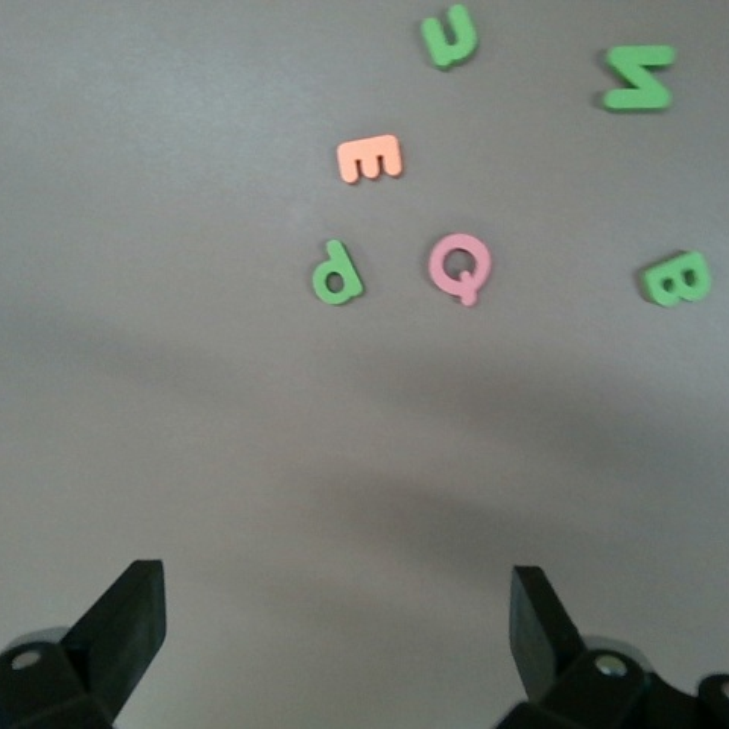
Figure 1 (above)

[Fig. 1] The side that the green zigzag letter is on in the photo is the right.
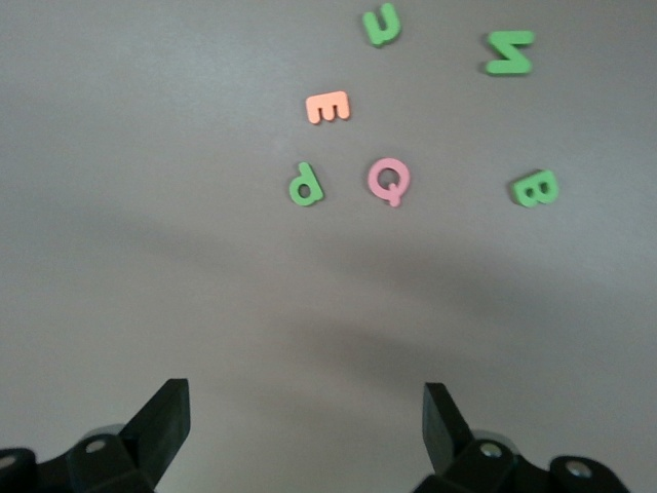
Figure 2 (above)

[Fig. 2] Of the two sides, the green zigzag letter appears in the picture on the right.
